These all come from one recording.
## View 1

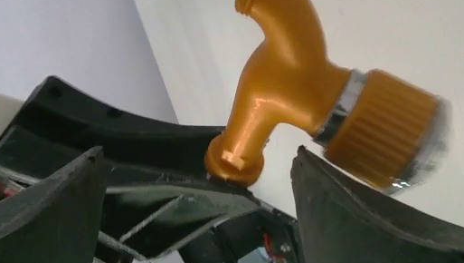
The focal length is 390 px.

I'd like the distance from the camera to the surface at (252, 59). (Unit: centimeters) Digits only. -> 14.5
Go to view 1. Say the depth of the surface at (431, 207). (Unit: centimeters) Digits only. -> 32.3
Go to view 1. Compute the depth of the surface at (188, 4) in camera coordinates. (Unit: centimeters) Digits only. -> 54.7
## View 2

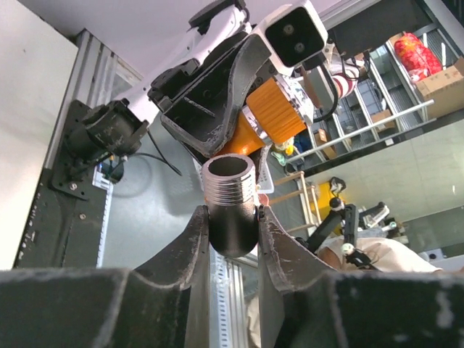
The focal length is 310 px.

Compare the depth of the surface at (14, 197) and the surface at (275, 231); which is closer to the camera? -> surface at (275, 231)
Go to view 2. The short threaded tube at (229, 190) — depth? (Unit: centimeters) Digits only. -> 11.2
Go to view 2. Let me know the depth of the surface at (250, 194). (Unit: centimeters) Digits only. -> 11.7
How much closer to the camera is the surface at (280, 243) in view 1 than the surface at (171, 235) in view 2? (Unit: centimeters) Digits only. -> 12.6
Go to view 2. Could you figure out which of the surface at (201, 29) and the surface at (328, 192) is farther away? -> surface at (328, 192)
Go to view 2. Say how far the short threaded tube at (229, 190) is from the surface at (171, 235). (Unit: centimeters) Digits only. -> 63.6
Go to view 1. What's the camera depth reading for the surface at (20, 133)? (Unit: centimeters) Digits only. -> 17.5
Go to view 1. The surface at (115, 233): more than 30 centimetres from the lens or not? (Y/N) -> N.
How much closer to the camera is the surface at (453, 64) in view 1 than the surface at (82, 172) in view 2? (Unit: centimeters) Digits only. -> 31.2
